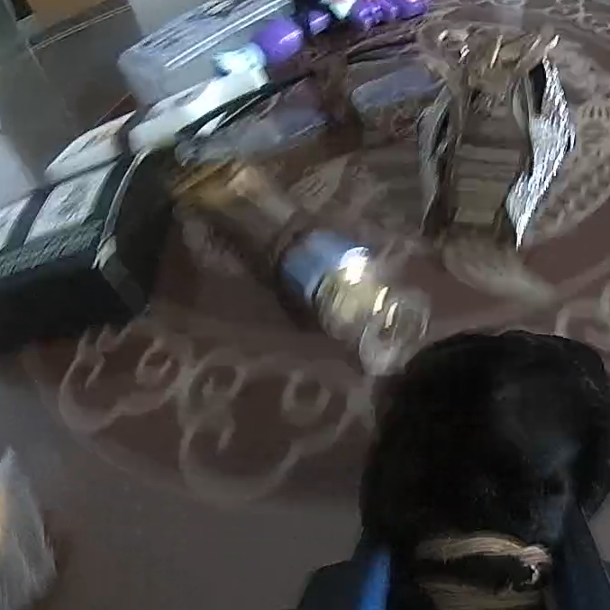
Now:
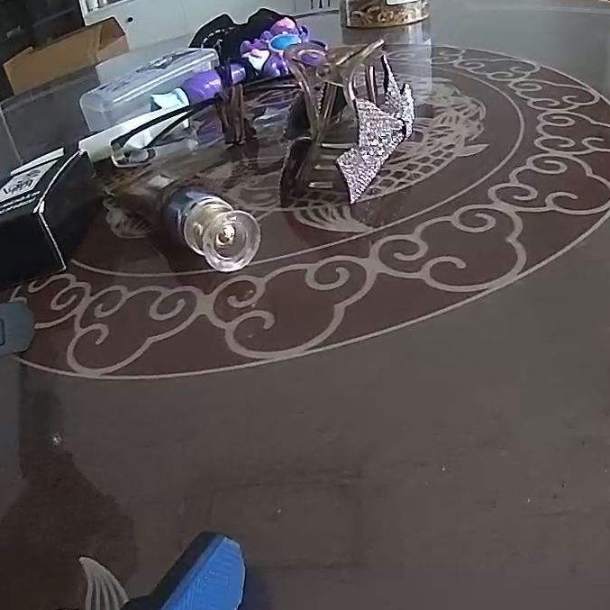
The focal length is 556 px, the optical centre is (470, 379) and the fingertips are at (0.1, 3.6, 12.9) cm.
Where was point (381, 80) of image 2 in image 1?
[536, 80]
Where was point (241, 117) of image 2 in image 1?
[343, 98]
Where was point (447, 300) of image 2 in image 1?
out of view
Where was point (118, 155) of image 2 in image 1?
[186, 148]
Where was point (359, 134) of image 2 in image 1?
[527, 162]
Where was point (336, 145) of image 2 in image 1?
[477, 151]
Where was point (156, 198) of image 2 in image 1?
[263, 237]
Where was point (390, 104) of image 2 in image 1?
[554, 117]
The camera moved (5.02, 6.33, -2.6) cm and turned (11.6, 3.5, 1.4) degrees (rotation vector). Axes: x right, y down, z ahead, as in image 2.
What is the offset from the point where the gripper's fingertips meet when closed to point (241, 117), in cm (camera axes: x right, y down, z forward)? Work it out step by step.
In image 1: (343, 98)
Lens distortion: too large to triangulate
Estimated depth ≈ 25.2 cm
Right of the camera ≈ -12.1 cm
Down from the camera ≈ -13.8 cm
From the fingertips = (right, down, depth) - fingertips = (-12.1, -13.8, 25.2) - (0.1, 3.6, 12.9) = (-12.2, -17.4, 12.3) cm
Between the fingers? no
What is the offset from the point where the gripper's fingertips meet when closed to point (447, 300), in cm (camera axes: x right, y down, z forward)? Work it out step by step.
In image 1: out of view, so can't triangulate
Estimated depth ≈ 17.2 cm
Right of the camera = (x - centre x) · depth / focal length = (447 - 470) · 17.2 / 556 = -0.7 cm
Down from the camera = (y - centre y) · depth / focal length = (300 - 379) · 17.2 / 556 = -2.4 cm
From the fingertips = (right, down, depth) - fingertips = (-0.7, -2.4, 17.2) - (0.1, 3.6, 12.9) = (-0.8, -6.0, 4.3) cm
Between the fingers? no
